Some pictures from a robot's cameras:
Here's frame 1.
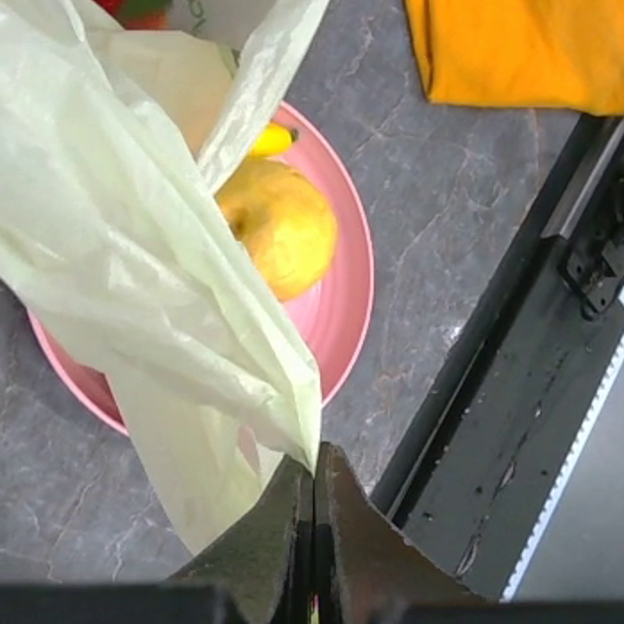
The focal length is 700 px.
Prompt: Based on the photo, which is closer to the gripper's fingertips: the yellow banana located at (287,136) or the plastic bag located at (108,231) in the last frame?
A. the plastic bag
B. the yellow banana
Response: A. the plastic bag

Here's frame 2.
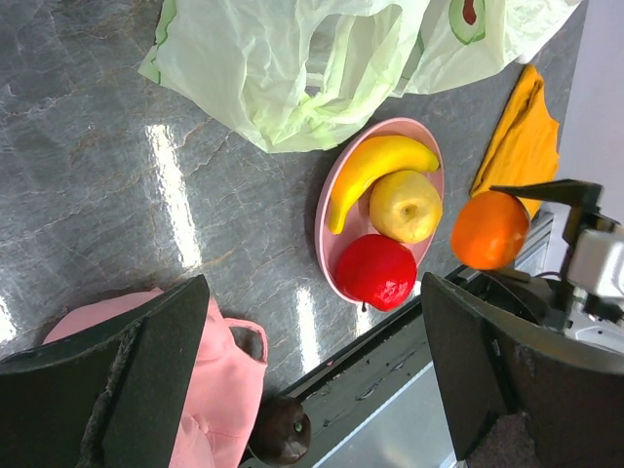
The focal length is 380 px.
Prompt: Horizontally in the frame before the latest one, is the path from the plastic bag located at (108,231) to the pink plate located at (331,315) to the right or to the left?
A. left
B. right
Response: B. right

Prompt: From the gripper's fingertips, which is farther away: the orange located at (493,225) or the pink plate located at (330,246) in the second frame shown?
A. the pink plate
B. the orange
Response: B. the orange

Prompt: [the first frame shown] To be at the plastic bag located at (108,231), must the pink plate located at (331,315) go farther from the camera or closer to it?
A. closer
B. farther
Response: A. closer

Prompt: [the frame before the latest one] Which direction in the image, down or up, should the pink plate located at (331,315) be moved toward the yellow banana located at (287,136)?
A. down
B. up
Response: B. up

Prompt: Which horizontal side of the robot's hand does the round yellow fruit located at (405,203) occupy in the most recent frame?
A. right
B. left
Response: A. right

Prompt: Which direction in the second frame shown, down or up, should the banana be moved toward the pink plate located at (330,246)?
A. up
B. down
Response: B. down

